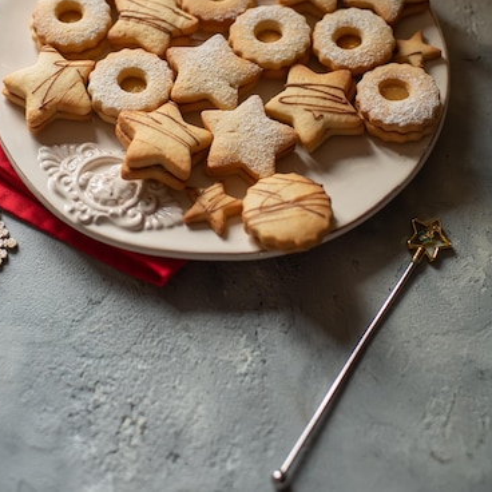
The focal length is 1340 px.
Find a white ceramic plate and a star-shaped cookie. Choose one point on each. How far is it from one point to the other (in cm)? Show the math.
White ceramic plate: pixel (84, 146), depth ≈ 78.9 cm
Star-shaped cookie: pixel (316, 106), depth ≈ 78.9 cm
Difference in the image plane ≈ 13.8 cm
Depth difference = 78.9 - 78.9 = 0.0 cm
Total distance = sqrt(difference in the image plane^2 + depth difference^2) = sqrt(13.8^2 + 0.0^2) = 13.8 cm
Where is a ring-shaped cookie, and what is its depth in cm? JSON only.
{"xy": [129, 83], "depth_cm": 81.7}
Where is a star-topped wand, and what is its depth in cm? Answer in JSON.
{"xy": [421, 249], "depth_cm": 76.8}
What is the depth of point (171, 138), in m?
0.766
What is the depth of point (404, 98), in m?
0.805
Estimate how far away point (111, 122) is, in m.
0.800
